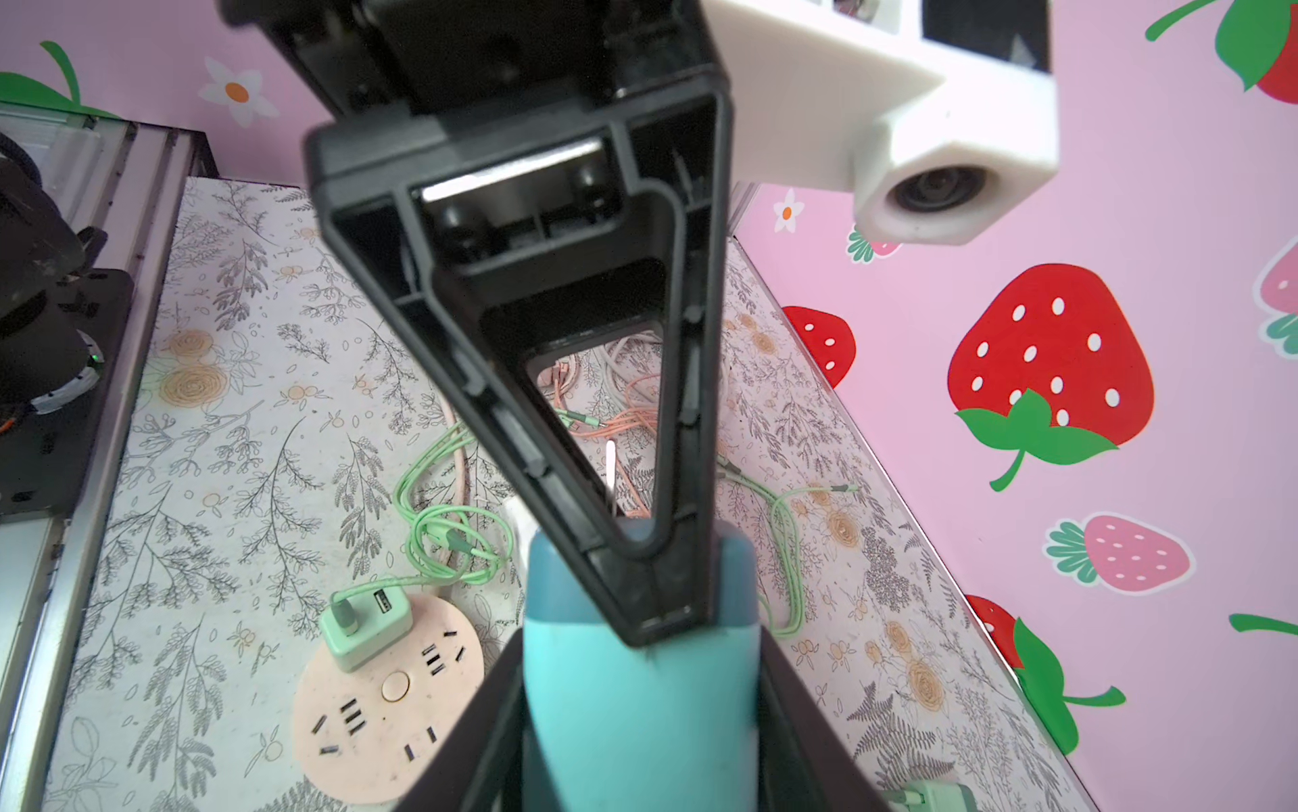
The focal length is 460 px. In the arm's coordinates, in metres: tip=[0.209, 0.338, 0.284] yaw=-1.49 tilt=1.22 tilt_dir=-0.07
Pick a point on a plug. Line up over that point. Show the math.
Plug: at (636, 695)
Where the gripper would land: (636, 655)
Gap right in the image ≈ -0.008 m
Gap up in the image ≈ -0.009 m
Image right, in the arm's axes = (cos(yaw), sin(yaw)) = (cos(-1.49), sin(-1.49)) = (0.081, -0.997)
Image up, in the arm's axes = (-sin(yaw), cos(yaw)) = (0.997, 0.081)
Move = gap right * image right + gap up * image up = -0.008 * (0.081, -0.997) + (-0.009) * (0.997, 0.081) = (-0.010, 0.007) m
New position = tip + move = (0.209, 0.338) + (-0.010, 0.007) = (0.199, 0.345) m
Distance to move = sqrt((-0.010)^2 + 0.007^2) = 0.012 m
Lined up before the move (within 0.02 m)? 0.012 < 0.02, so yes
